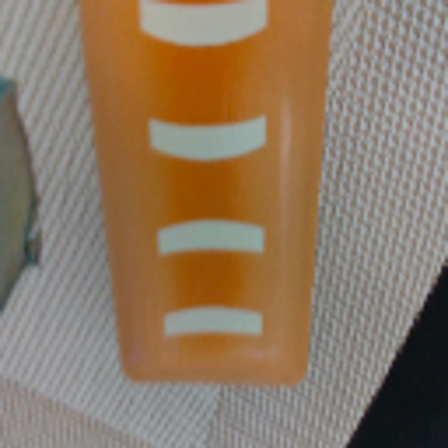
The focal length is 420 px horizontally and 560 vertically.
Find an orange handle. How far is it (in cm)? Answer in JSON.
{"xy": [208, 117], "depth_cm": 7.3}
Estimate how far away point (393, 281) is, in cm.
10.8
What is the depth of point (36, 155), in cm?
10.6
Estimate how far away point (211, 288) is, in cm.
8.4
